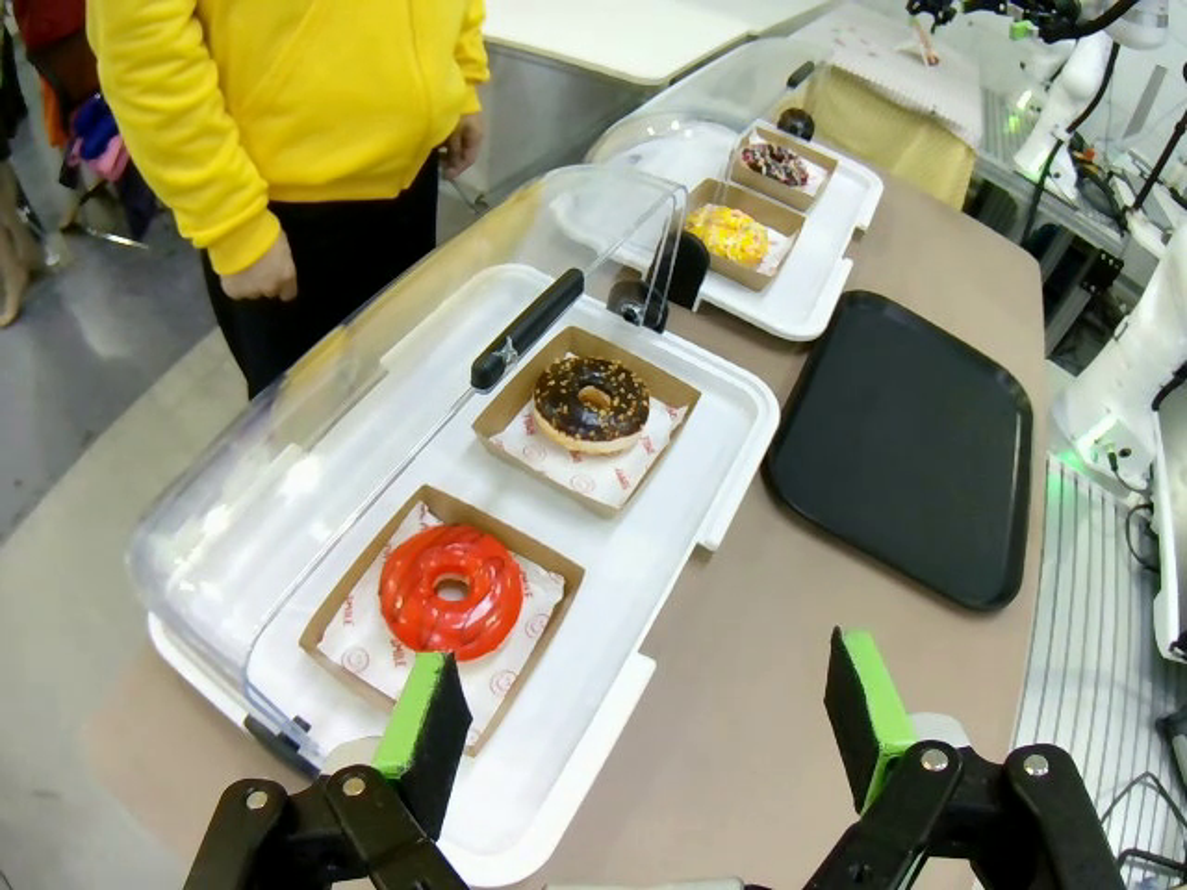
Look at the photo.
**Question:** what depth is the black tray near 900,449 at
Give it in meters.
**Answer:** 0.590

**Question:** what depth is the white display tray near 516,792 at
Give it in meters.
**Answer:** 0.366

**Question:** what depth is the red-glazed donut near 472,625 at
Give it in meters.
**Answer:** 0.393

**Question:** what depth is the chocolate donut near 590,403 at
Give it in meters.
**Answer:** 0.524

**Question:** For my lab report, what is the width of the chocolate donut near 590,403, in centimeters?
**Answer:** 8.9

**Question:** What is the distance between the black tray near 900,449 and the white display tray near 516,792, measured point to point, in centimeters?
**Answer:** 45.3

